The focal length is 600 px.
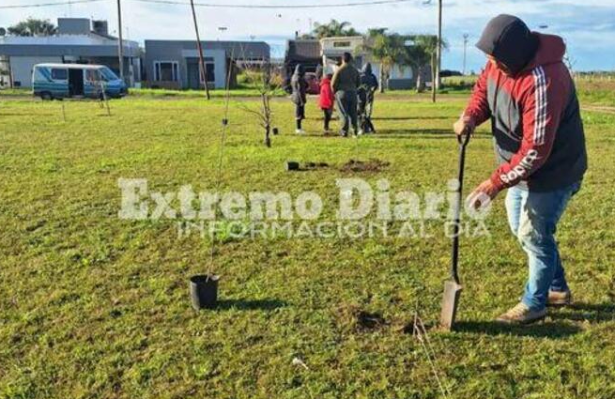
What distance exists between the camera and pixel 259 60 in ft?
48.8

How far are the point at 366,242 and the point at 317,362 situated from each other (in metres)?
2.32

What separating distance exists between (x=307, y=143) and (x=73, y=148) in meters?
4.51

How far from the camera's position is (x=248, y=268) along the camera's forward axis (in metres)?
4.73

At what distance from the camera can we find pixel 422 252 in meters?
5.18

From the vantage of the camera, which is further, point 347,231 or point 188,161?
point 188,161

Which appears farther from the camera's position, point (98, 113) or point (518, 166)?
point (98, 113)

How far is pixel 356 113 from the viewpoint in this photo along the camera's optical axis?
12.7 meters

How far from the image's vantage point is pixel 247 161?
32.1 feet

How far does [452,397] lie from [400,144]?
30.3 feet

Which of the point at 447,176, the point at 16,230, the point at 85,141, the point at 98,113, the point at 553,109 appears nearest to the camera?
the point at 553,109

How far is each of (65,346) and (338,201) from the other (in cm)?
408

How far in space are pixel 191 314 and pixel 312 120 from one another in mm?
13569

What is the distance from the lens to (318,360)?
10.7ft

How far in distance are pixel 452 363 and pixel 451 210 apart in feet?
11.8

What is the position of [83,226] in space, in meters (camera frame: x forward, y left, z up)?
(5.91, 2.22, -0.27)

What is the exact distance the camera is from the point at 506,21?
119 inches

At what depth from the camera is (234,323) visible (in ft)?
12.2

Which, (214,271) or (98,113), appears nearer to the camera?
(214,271)

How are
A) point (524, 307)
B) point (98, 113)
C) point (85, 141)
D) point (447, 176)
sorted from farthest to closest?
point (98, 113) → point (85, 141) → point (447, 176) → point (524, 307)

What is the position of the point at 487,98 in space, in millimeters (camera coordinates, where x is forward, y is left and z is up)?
(3510, -1054, 593)

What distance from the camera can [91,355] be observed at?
3.30 metres

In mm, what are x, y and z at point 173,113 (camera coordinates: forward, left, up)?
(20974, 4699, 3023)
